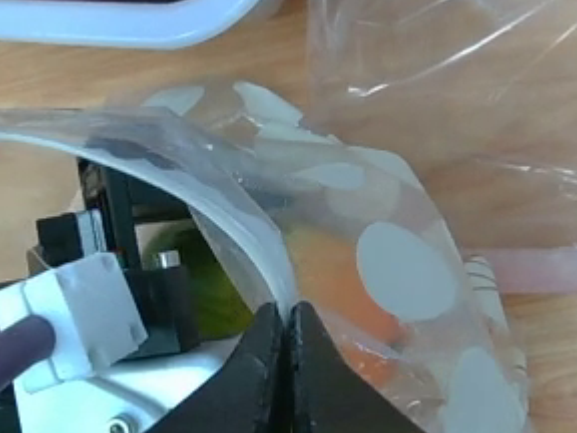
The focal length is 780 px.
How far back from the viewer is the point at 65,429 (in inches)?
5.52

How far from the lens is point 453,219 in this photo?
0.990 feet

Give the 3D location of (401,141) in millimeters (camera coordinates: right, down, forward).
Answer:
(45, -30, 311)

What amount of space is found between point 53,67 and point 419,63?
17.6cm

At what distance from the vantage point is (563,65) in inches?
11.53

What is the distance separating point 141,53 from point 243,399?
0.281 meters

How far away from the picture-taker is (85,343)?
13.0cm

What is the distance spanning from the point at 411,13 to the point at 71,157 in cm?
16.9

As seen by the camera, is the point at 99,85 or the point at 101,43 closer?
the point at 101,43

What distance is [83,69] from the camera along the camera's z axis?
0.366 meters

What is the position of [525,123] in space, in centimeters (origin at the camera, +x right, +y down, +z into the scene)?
(9.1, -3.6, 29.6)

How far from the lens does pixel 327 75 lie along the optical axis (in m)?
0.323

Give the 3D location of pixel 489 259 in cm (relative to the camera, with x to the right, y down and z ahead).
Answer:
(7.6, 1.6, 29.2)

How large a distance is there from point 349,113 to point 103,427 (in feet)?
0.671

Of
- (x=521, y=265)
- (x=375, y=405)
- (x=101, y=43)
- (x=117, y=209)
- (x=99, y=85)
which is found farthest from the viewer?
(x=99, y=85)

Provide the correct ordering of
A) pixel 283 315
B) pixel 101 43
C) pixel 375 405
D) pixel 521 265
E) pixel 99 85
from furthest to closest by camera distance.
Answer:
pixel 99 85 → pixel 521 265 → pixel 101 43 → pixel 283 315 → pixel 375 405

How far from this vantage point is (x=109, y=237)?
0.189 m

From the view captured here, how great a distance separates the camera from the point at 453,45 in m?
0.306

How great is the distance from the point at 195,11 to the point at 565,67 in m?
0.147

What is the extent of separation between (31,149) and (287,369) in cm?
28.5

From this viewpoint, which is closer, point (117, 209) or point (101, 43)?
point (117, 209)

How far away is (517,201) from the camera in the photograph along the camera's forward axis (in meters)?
0.294
